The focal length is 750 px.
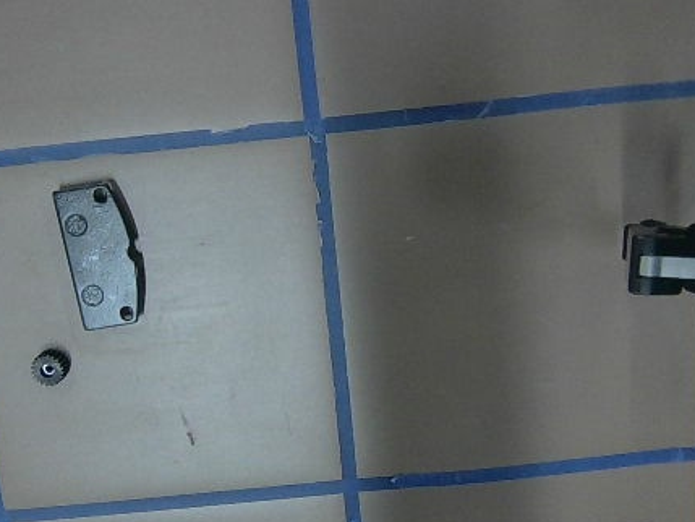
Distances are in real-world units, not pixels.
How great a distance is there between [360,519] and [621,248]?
0.810ft

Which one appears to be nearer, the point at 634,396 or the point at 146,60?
the point at 146,60

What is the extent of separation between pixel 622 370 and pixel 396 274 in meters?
0.162

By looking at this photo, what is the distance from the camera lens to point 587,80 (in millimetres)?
457

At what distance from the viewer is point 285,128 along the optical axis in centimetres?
45.6

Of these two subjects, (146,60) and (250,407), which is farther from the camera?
(250,407)

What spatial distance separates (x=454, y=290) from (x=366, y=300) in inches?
2.20

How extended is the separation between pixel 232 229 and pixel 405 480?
204 mm

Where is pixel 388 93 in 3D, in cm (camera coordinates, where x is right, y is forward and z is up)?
(2.4, 45.4, 10.1)

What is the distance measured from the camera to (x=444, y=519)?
20.10 inches

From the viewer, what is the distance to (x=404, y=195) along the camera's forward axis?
1.531 ft

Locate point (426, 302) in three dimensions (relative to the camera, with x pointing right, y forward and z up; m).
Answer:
(0.050, 0.480, -0.026)

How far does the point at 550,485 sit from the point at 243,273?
0.820 ft

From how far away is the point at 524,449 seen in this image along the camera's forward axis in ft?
1.649

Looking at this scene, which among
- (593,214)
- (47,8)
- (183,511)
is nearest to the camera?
(47,8)

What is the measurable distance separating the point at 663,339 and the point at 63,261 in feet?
1.265

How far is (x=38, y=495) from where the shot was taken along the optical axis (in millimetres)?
498

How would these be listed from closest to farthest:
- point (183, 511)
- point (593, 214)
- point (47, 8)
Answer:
point (47, 8), point (593, 214), point (183, 511)

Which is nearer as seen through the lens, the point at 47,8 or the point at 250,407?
the point at 47,8

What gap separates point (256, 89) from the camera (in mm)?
451

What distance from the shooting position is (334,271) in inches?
18.68

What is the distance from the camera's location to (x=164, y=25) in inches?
17.40

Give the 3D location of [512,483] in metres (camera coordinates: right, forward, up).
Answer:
(0.111, 0.507, -0.150)
